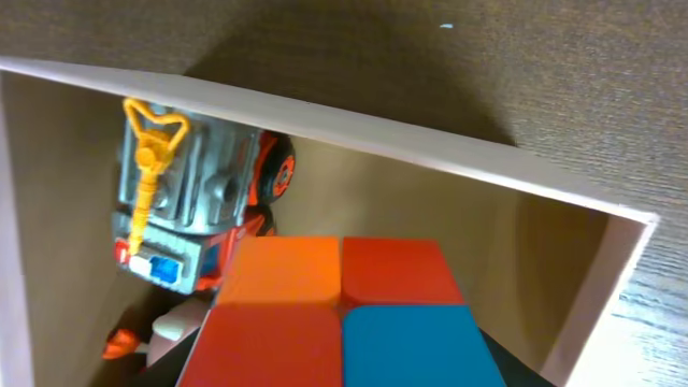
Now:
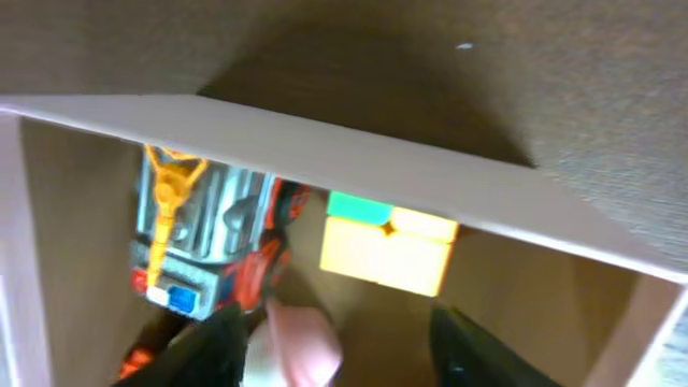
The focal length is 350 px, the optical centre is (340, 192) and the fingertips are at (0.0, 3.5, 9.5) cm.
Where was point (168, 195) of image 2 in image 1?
[149, 159]
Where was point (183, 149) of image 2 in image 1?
[163, 101]
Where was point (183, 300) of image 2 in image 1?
[165, 270]
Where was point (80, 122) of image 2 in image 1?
[60, 75]
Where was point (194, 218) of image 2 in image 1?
[176, 187]
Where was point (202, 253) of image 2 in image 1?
[184, 221]
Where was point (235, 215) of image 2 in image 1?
[218, 184]
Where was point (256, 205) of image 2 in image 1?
[239, 175]
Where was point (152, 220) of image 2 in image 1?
[133, 189]
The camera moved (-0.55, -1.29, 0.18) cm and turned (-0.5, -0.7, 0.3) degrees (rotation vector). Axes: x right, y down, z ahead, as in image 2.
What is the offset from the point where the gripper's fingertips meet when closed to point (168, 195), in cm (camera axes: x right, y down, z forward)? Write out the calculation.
In image 1: (149, 159)
Lens distortion: small
With the camera's turn undone = (149, 159) rotated by (0.5, 0.7, -0.3) degrees = (154, 157)
Disparity in y = 157 - 195 = -38 px
Pixels from centre = 157 - 192 = -35 px
Depth = (focal length * move down - pixels from centre * move ahead) / disparity = (350 * (-1.29) - (-35) * 0.18) / (-38) = (-451.5 - (-6.3)) / (-38) = -445.2 / (-38) = 11.7 cm
Right of the camera = (x - centre x) * depth / focal length = (168 - 340) * 11.7 / 350 = -5.7 cm
Down from the camera = (y - centre y) * depth / focal length = (195 - 192) * 11.7 / 350 = 0.1 cm
Offset = (right, down, depth) - fingertips = (-5.7, 0.1, 11.7) - (0.0, 3.5, 9.5) = (-5.7, -3.4, 2.2) cm
Would the fingertips close on that exact spot? no
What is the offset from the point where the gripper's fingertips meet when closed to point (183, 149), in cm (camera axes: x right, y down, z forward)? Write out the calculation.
In image 1: (163, 101)
Lens distortion: small
With the camera's turn undone = (163, 101) rotated by (0.5, 0.7, -0.3) degrees = (167, 99)
Disparity in y = 99 - 149 = -50 px
Pixels from centre = 99 - 192 = -93 px
Depth = (focal length * move down - pixels from centre * move ahead) / disparity = (350 * (-1.29) - (-93) * 0.18) / (-50) = (-451.5 - (-16.74)) / (-50) = -434.76 / (-50) = 8.7 cm
Right of the camera = (x - centre x) * depth / focal length = (183 - 340) * 8.7 / 350 = -3.9 cm
Down from the camera = (y - centre y) * depth / focal length = (149 - 192) * 8.7 / 350 = -1.1 cm
Offset = (right, down, depth) - fingertips = (-3.9, -1.1, 8.7) - (0.0, 3.5, 9.5) = (-3.9, -4.6, -0.8) cm
Would the fingertips close on that exact spot? no
